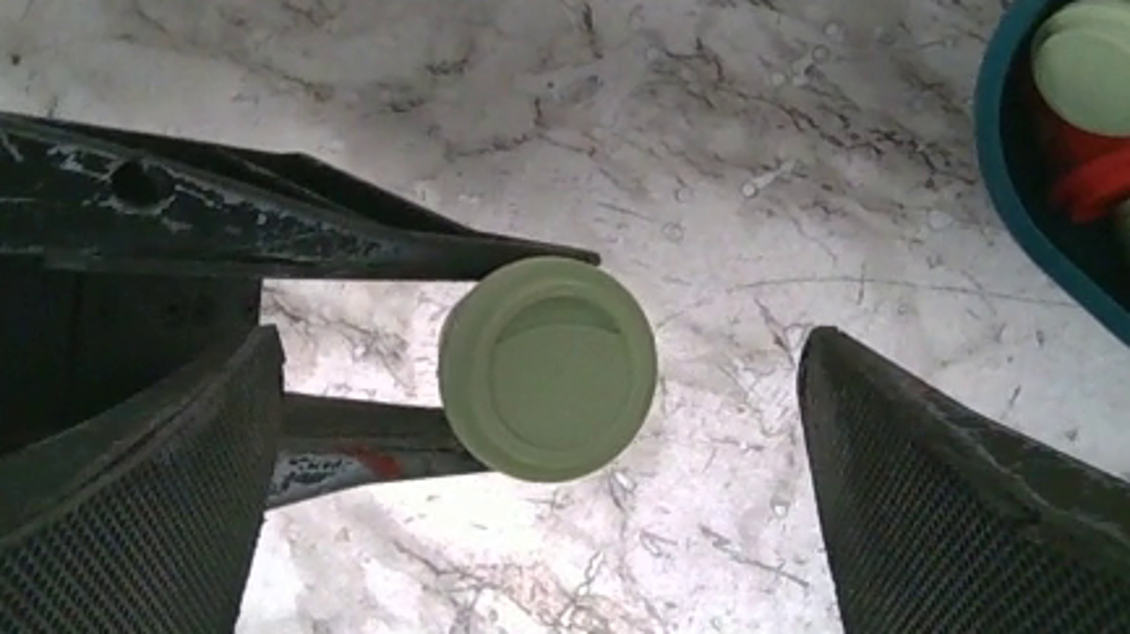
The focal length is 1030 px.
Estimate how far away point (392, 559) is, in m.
0.346
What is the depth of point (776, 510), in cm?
31.2
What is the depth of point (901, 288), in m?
0.306
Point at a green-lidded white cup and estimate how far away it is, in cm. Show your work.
Location: (546, 348)
Edges: (548, 259), (548, 481)
Apparent size = 481 - 259 = 222 px
Actual size: about 3.5 cm
Depth = focal length * actual size / apparent size = 1030 * 3.5 / 222 = 16.2 cm
